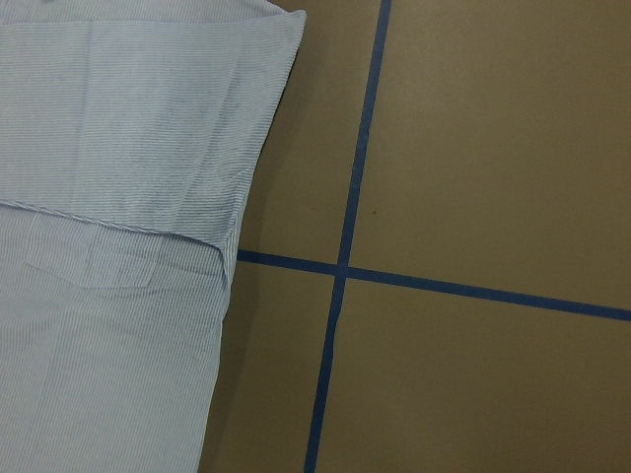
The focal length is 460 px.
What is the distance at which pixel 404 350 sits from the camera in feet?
1.316

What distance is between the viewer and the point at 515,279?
40.7cm

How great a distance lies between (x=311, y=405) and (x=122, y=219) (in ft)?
0.764

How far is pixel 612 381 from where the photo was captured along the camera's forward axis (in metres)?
0.400

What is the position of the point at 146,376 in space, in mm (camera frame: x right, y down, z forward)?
(-148, 123, 396)

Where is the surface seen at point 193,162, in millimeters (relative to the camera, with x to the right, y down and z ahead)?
(-111, -66, 412)

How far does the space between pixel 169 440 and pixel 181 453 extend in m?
0.016

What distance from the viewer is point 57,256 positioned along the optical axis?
15.82 inches

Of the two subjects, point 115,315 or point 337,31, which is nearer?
point 115,315

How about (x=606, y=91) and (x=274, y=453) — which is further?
(x=606, y=91)

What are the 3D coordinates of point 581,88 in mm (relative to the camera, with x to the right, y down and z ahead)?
(245, -136, 422)

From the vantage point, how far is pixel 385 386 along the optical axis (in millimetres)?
398

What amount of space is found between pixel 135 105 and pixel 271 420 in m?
0.306

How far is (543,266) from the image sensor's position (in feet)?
1.339

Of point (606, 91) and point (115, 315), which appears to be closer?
point (115, 315)

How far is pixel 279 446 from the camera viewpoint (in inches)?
15.47

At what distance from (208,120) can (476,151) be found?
0.809 feet

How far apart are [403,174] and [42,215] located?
1.063ft

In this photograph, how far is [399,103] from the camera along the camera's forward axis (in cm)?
41.9

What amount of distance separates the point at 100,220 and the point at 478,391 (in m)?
0.366

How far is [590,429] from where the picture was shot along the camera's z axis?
396 mm
